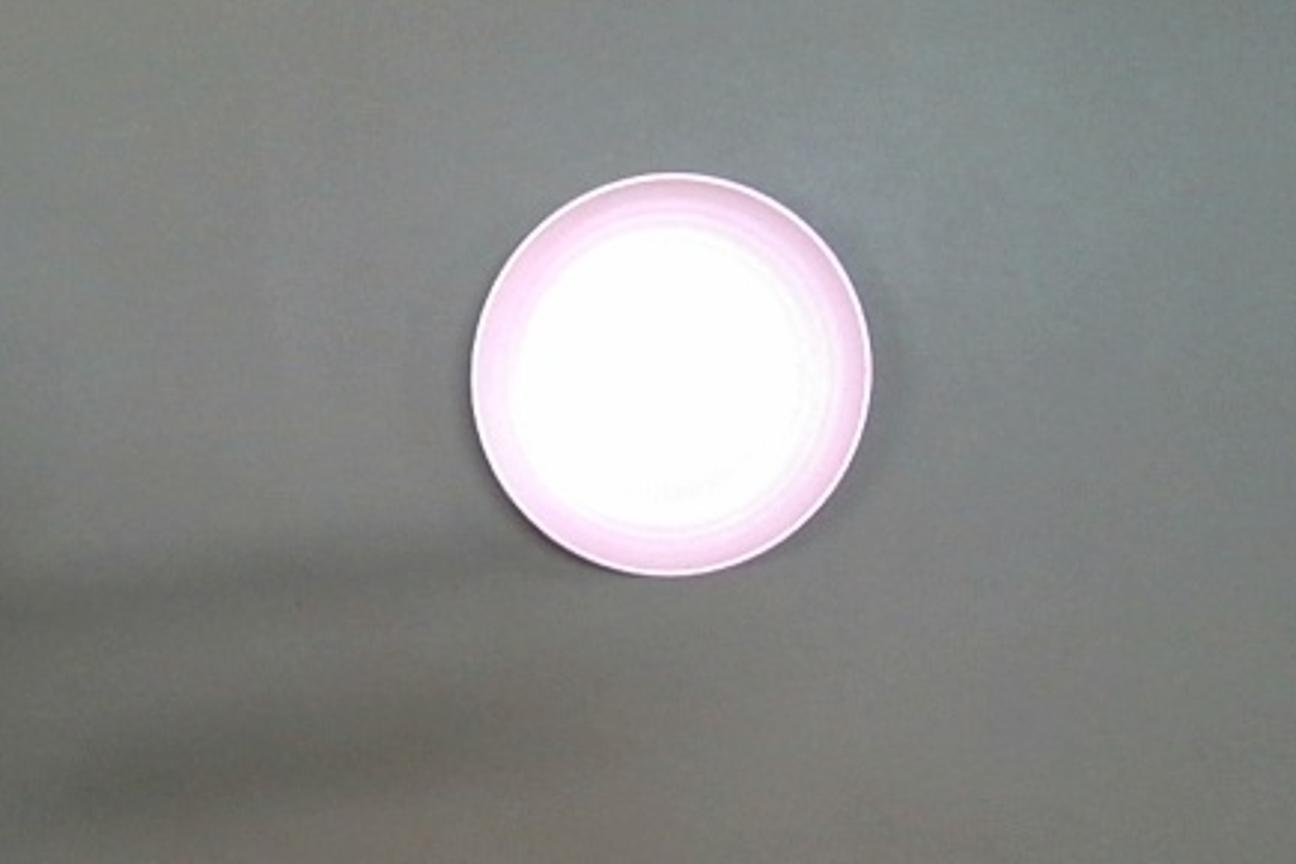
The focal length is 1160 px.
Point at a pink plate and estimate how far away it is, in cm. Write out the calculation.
Position in the image: (668, 344)
Endpoints: (670, 174), (670, 573)
Size in the image = 573 − 174 = 399 px
True size ≈ 19.7 cm
Depth = focal length × true size / size in the image = 1160 × 19.7 / 399 = 57.3 cm
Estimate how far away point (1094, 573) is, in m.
0.60
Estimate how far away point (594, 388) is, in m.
0.58
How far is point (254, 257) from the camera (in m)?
0.59
